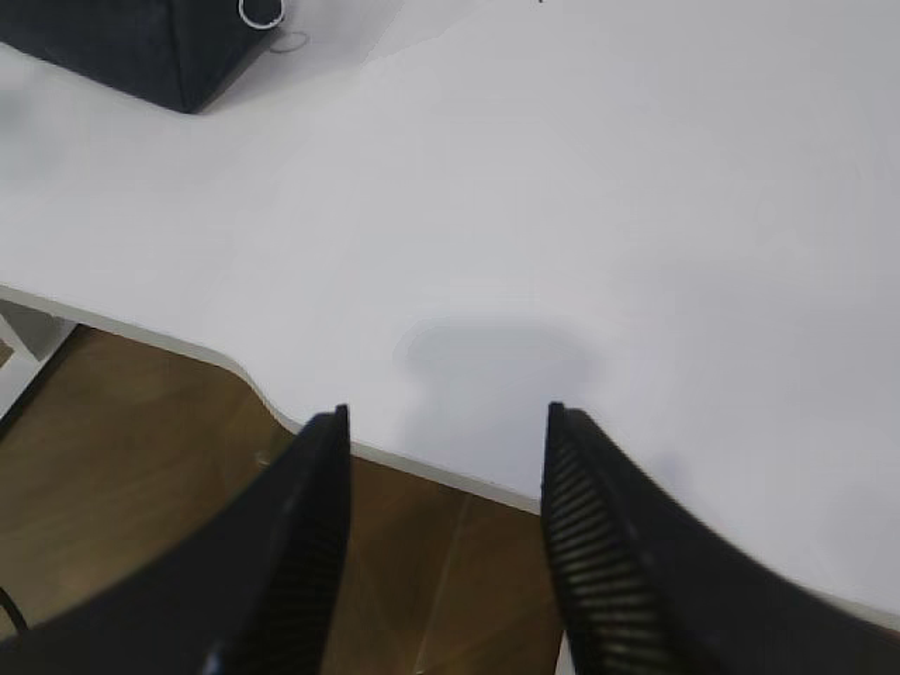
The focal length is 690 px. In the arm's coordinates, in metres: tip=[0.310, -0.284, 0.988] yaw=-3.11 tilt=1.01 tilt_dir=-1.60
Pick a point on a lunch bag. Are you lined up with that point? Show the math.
Lunch bag: pixel (142, 49)
Where the gripper would land, going straight down: (396, 634)
Gap right in the picture ≈ -0.167 m
Gap up in the picture ≈ 0.335 m
Picture right, in the arm's axes = (cos(yaw), sin(yaw)) = (cos(-3.11), sin(-3.11)) = (-1.000, -0.032)
Picture up, in the arm's axes = (-sin(yaw), cos(yaw)) = (0.032, -1.000)
Move = gap right × picture right + gap up × picture up = -0.167 × (-1.000, -0.032) + 0.335 × (0.032, -1.000) = (0.178, -0.330) m
New position = tip + move = (0.310, -0.284) + (0.178, -0.330) = (0.488, -0.614) m
Length of the move = √(0.178² + (-0.330)²) = 0.375 m
Lined up (within 0.02 m)? 0.375 ≥ 0.02, so no
